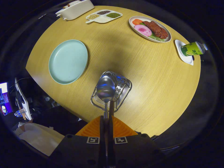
From the lens, the steel spoon at (105,88) is about 5.5 inches away.
Taking depth into account, the steel spoon at (105,88) and the point at (55,47) are 14.4 inches apart.
Of the point at (116,134) and the point at (109,63), nearest the camera position is the point at (116,134).
Taking depth into account, the point at (83,67) and the pale green plate at (68,61) are 3.1 inches apart.
